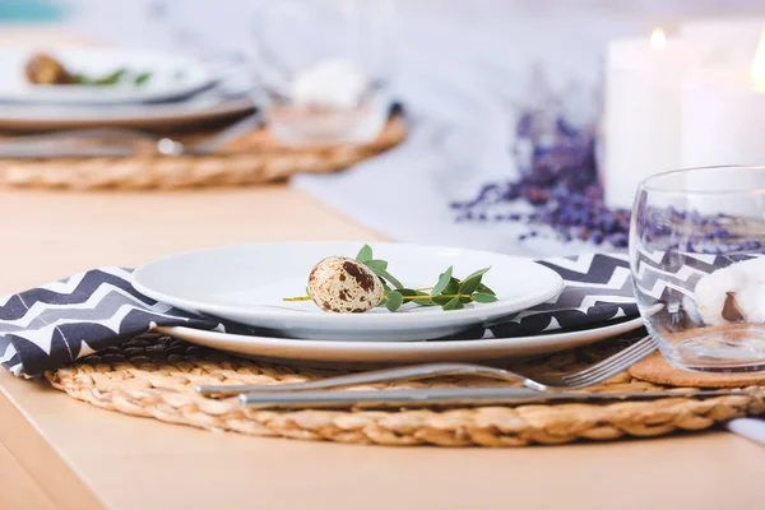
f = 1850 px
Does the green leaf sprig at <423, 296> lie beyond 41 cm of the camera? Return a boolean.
True
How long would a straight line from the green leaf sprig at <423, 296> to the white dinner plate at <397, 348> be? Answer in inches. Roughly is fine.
3 in.
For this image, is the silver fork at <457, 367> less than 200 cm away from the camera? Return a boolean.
True
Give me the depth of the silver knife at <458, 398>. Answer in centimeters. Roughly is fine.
82 cm.
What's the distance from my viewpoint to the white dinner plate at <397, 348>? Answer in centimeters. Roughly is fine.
84 cm.
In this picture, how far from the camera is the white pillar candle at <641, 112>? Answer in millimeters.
1213 mm.
